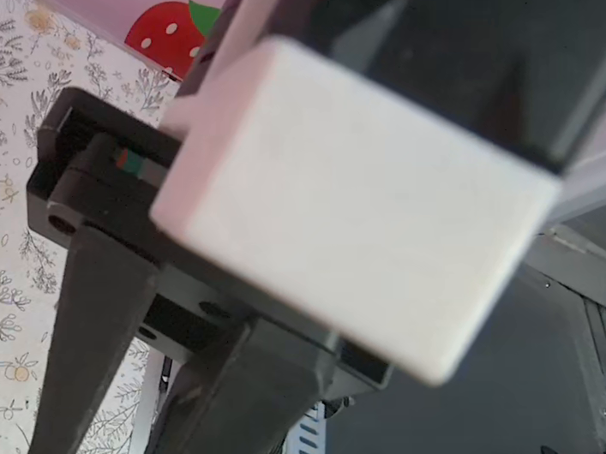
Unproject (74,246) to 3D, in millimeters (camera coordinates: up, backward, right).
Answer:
(-4, -134, -55)

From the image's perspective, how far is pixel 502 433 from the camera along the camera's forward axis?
2.157 ft

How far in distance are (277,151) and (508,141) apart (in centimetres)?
2.0

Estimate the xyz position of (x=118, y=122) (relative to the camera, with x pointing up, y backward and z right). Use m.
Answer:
(0.026, -0.144, -0.047)

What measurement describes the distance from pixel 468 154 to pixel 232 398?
0.094m

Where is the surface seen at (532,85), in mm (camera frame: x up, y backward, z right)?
(12, -63, 19)

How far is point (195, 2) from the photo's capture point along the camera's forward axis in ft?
2.010

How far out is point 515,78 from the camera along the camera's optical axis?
2.45 inches

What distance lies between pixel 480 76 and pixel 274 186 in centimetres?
2.0

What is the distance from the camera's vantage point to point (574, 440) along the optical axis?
0.727 meters

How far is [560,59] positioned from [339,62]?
0.019 metres

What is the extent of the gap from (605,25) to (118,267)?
100mm

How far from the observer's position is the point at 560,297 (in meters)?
0.862

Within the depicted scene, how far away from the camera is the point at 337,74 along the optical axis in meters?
0.059

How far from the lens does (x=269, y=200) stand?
0.058 m

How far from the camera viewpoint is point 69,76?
1.669ft

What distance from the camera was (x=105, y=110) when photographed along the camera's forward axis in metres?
0.144
